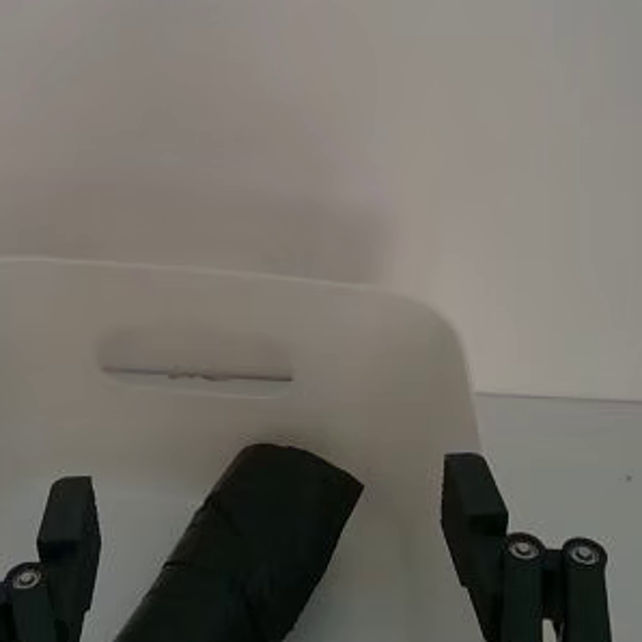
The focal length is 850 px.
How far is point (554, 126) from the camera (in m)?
0.360
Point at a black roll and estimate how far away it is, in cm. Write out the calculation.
Location: (242, 571)
Edges: (171, 559), (286, 634)
Apparent span = sqrt((286 - 171)^2 + (634 - 559)^2) = 137 px
Real span ≈ 4.8 cm
Depth = focal length * real span / apparent span = 850 * 4.8 / 137 = 29.8 cm
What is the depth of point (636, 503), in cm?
38.0
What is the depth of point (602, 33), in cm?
33.6
